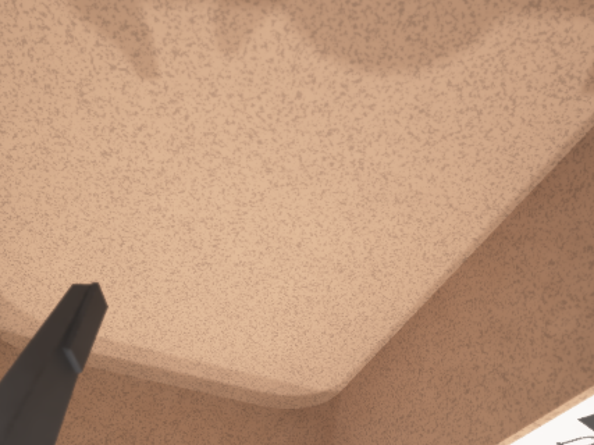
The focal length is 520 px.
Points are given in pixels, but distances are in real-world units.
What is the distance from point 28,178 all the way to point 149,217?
40 mm

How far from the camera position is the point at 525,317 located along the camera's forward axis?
0.485 ft

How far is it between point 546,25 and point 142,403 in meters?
0.227

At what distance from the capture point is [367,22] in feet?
0.425

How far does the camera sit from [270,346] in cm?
23.3

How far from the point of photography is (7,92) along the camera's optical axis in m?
0.149

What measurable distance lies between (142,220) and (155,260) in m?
0.021

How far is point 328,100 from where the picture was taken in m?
0.145

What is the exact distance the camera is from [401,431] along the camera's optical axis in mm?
192

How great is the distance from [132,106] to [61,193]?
0.047 meters

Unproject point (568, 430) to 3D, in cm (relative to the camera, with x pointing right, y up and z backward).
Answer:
(14.9, -11.4, -28.1)

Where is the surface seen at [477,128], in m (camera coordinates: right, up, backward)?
(0.052, 0.027, -0.149)

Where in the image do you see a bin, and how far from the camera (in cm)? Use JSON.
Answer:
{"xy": [294, 210], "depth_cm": 17.5}

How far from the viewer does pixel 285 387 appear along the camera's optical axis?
0.257m

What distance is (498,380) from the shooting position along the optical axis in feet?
0.493
